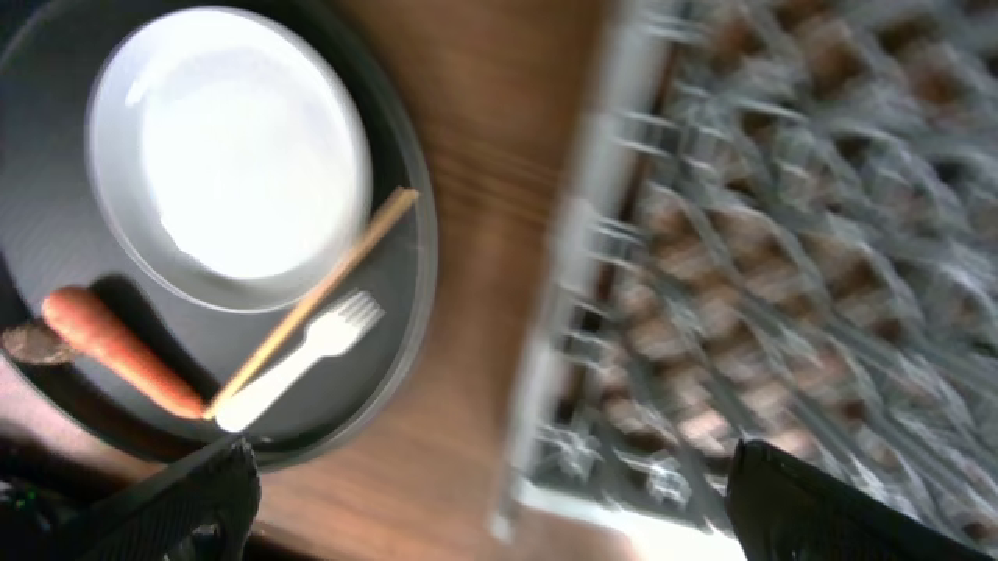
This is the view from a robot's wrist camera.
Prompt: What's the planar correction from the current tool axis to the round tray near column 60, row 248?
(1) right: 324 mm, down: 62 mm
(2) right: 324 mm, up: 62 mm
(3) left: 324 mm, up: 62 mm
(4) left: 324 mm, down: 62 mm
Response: 4

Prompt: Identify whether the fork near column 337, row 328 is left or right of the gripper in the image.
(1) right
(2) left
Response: 2

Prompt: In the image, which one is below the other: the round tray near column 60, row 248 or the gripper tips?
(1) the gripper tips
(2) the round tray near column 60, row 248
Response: 1

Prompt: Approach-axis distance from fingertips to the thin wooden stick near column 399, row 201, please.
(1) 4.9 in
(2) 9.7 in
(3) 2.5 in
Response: 2

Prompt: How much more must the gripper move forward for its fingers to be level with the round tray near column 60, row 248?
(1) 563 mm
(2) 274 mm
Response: 2

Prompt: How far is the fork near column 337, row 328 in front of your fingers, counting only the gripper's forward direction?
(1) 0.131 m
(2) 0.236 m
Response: 2

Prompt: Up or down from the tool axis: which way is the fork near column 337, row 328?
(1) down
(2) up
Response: 1

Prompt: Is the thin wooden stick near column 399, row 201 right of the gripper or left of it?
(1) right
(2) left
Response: 2

